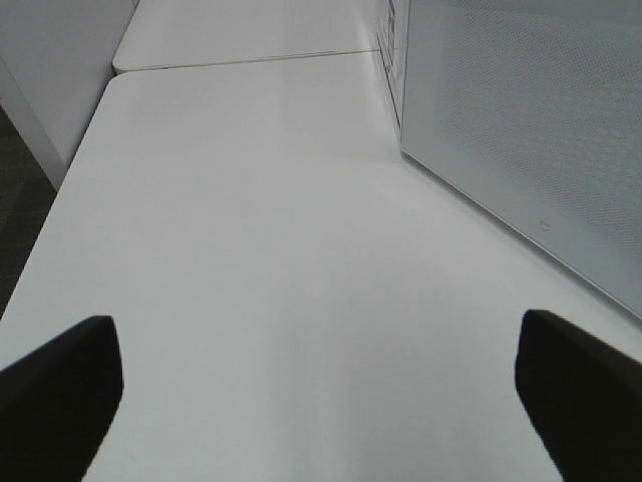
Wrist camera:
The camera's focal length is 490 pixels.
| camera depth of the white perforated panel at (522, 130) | 37.3 centimetres. |
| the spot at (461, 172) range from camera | 45.3 centimetres. |
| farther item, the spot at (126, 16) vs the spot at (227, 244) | The spot at (126, 16). |
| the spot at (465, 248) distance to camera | 42.7 centimetres. |
